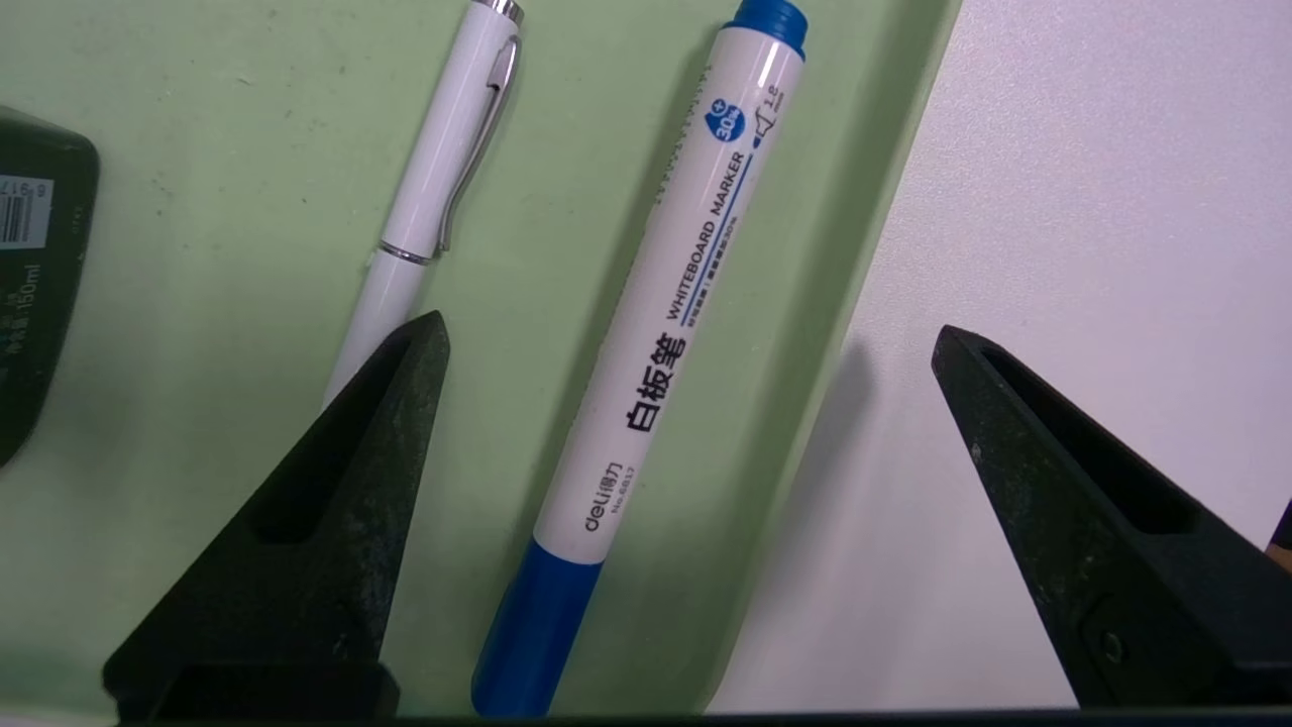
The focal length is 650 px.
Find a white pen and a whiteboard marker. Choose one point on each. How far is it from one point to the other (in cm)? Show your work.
White pen: pixel (428, 202), depth ≈ 11.4 cm
Whiteboard marker: pixel (655, 342), depth ≈ 11.5 cm
Gap in the image plane ≈ 4.7 cm
Depth gap = 11.5 - 11.4 = 0.1 cm
Distance = √(gap in the image plane² + depth gap²) = √(4.7² + 0.1²) = 4.7 cm
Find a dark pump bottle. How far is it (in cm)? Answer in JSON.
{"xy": [39, 282], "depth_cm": 10.3}
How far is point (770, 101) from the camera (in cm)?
11.0
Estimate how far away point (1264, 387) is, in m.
0.156
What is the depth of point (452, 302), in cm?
12.3
